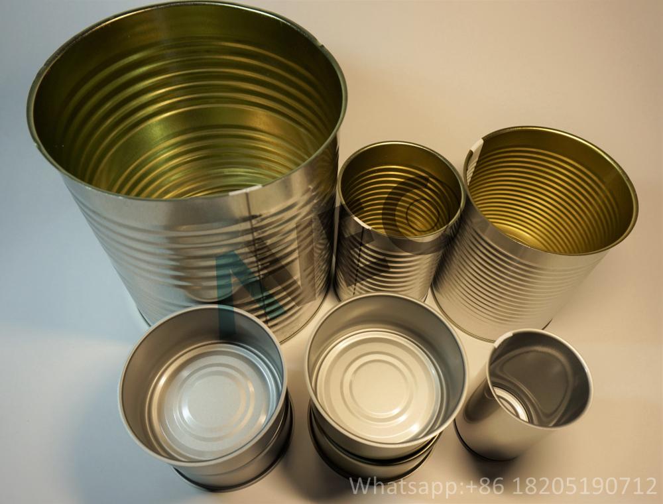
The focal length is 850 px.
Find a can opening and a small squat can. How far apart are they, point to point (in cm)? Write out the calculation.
Can opening: at (185, 100), depth ≈ 48.0 cm
Small squat can: at (209, 396), depth ≈ 42.4 cm
Gap in the image plane ≈ 15.9 cm
Depth gap = 48.0 − 42.4 = 5.6 cm
Straight-line distance = √(gap in the image plane² + depth gap²) = √(15.9² + 5.6²) = 16.9 cm
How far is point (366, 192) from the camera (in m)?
0.478
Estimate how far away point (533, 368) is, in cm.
42.3
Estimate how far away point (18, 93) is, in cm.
53.3
